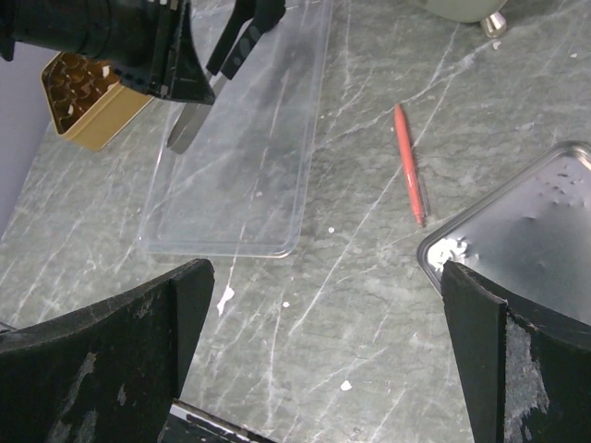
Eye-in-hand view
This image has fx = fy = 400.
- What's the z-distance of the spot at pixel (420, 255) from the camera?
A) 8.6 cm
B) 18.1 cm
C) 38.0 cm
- C)
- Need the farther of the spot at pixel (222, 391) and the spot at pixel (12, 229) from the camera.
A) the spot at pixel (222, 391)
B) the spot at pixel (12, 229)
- B)
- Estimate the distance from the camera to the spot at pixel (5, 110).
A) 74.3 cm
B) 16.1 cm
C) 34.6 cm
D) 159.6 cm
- A)
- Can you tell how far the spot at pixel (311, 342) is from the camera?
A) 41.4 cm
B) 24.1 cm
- A)
